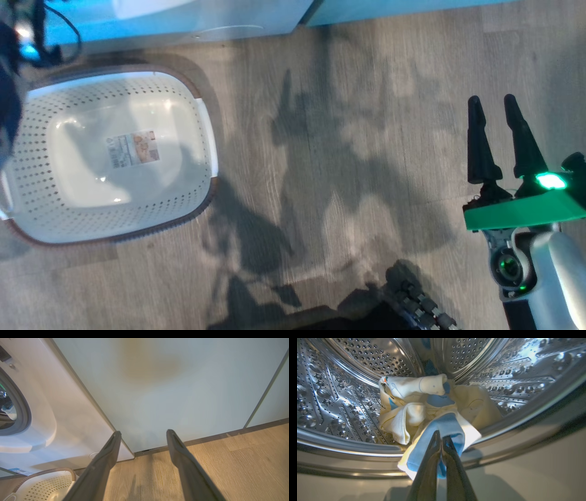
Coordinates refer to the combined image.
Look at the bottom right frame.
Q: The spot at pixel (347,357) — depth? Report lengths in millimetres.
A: 301 mm
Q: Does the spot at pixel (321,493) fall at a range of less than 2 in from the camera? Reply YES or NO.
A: NO
